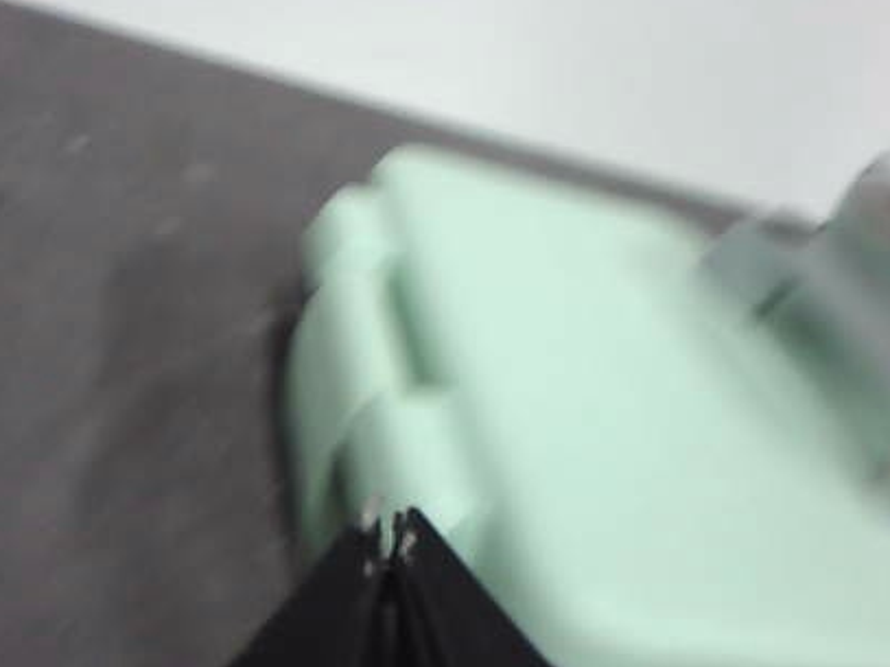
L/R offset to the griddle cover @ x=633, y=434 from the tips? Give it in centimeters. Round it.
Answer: right by 7 centimeters
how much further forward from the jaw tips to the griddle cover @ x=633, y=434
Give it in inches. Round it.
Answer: about 6 inches
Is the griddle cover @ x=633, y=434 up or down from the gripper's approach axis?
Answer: down
